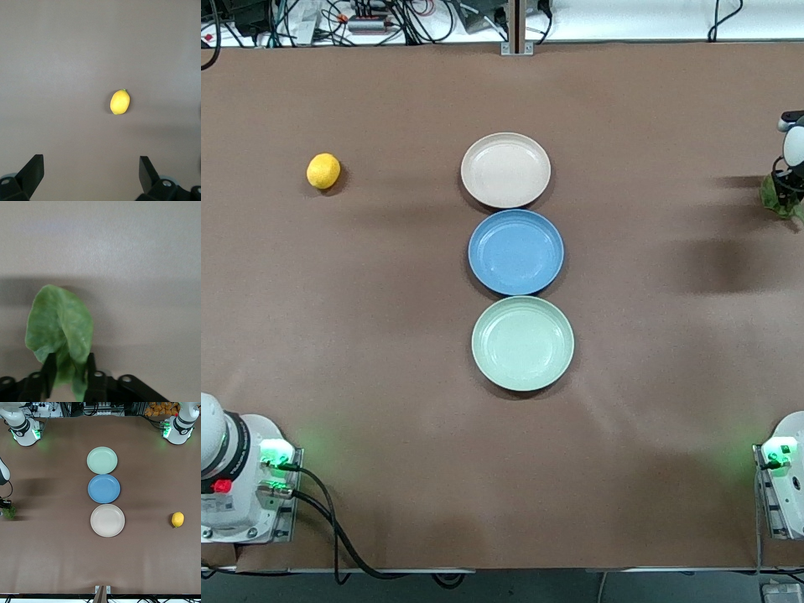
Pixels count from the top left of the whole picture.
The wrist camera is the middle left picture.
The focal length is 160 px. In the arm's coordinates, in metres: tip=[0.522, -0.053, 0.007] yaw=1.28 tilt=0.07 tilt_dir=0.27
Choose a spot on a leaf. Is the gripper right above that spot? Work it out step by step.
Leaf: pixel (60, 326)
Where the gripper would land: (71, 361)
Gap right in the image ≈ -0.010 m
Gap up in the image ≈ 0.039 m
Image right, in the arm's axes = (cos(yaw), sin(yaw)) = (cos(1.28), sin(1.28)) = (0.287, 0.958)
Image up, in the arm's axes = (-sin(yaw), cos(yaw)) = (-0.958, 0.287)
Move = gap right × image right + gap up × image up = -0.010 × (0.287, 0.958) + 0.039 × (-0.958, 0.287) = (-0.040, 0.002) m
Target = tip + move = (0.522, -0.053) + (-0.040, 0.002) = (0.482, -0.051) m
Length of the move = √((-0.040)² + 0.002²) = 0.040 m
Lined up (within 0.02 m)? 0.040 ≥ 0.02, so no
